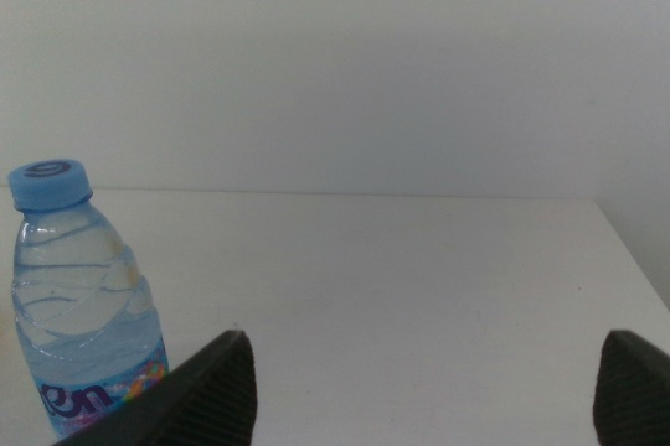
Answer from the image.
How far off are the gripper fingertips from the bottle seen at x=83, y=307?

approx 21.5 cm

